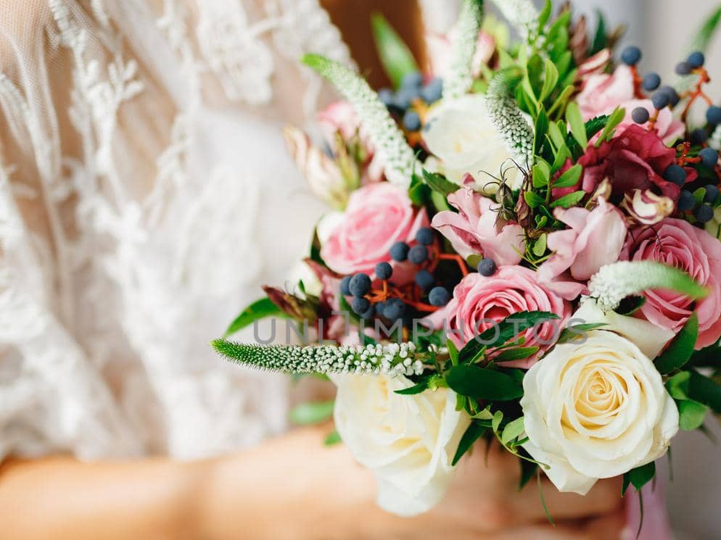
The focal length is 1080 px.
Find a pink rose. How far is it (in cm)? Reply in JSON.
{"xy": [500, 306], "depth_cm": 41.3}
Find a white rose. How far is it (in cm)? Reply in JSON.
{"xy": [595, 411], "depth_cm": 40.8}
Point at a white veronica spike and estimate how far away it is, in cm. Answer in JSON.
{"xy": [464, 38], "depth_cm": 48.1}
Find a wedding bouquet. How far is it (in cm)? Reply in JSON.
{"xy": [554, 258], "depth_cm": 41.3}
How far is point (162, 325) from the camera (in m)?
0.58
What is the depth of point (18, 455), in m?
0.60
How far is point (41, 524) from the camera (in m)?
0.57
